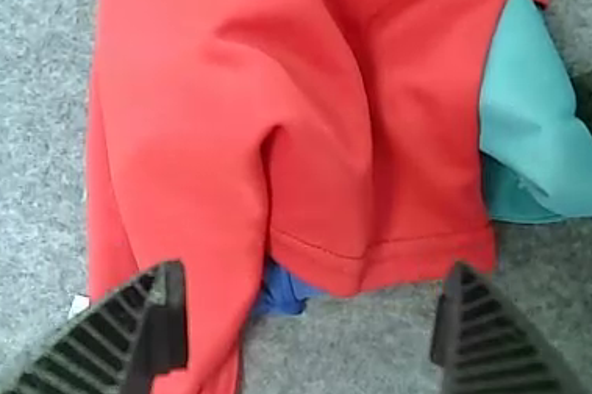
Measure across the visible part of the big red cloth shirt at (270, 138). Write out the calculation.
Physical size: about 15.3 cm
Edge pixels: (89, 130), (477, 149)
Size in the image = sqrt((477 - 89)^2 + (149 - 130)^2) = 388 px
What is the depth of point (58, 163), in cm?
31.2
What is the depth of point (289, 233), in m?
0.239
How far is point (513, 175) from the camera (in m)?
0.252
